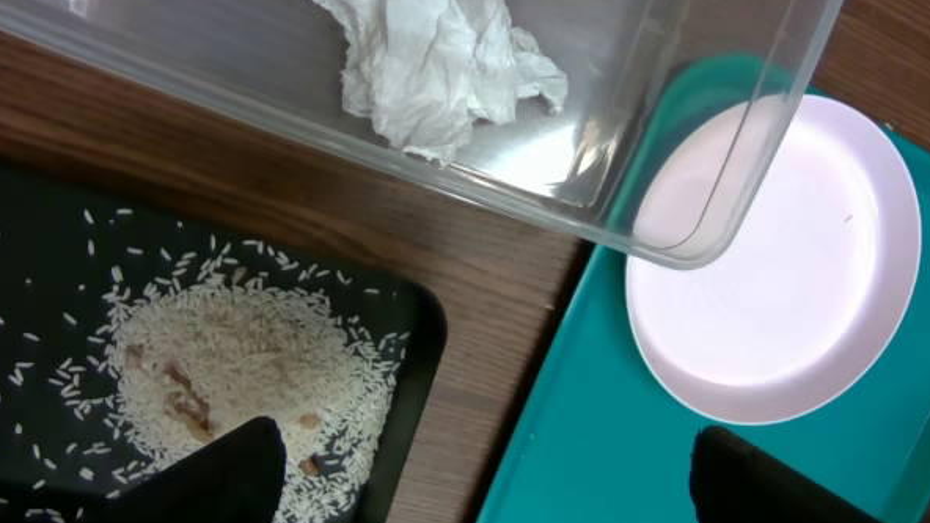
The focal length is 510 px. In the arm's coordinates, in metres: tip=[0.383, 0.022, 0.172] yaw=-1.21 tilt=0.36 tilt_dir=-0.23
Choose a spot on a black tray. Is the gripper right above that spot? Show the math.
Black tray: pixel (36, 253)
Spot straight below the gripper: (418, 277)
Gap right in the image: about -0.170 m
Gap up in the image: about 0.016 m
Image right, in the arm's axes = (cos(yaw), sin(yaw)) = (cos(-1.21), sin(-1.21)) = (0.353, -0.936)
Image up, in the arm's axes = (-sin(yaw), cos(yaw)) = (0.936, 0.353)
Move = gap right * image right + gap up * image up = -0.170 * (0.353, -0.936) + 0.016 * (0.936, 0.353) = (-0.045, 0.165) m
Target = tip + move = (0.383, 0.022) + (-0.045, 0.165) = (0.338, 0.187) m
Distance to move = sqrt((-0.045)^2 + 0.165^2) = 0.171 m
Lined up (within 0.02 m)? 0.171 >= 0.02, so no
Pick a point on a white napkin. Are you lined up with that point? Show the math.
White napkin: pixel (442, 69)
Spot straight below the gripper: (418, 277)
Gap right in the image: about 0.008 m
Gap up in the image: about 0.095 m
Image right, in the arm's axes = (cos(yaw), sin(yaw)) = (cos(-1.21), sin(-1.21)) = (0.353, -0.936)
Image up, in the arm's axes = (-sin(yaw), cos(yaw)) = (0.936, 0.353)
Move = gap right * image right + gap up * image up = 0.008 * (0.353, -0.936) + 0.095 * (0.936, 0.353) = (0.092, 0.026) m
Target = tip + move = (0.383, 0.022) + (0.092, 0.026) = (0.475, 0.048) m
Distance to move = sqrt(0.092^2 + 0.026^2) = 0.096 m
Lined up (within 0.02 m)? 0.096 >= 0.02, so no
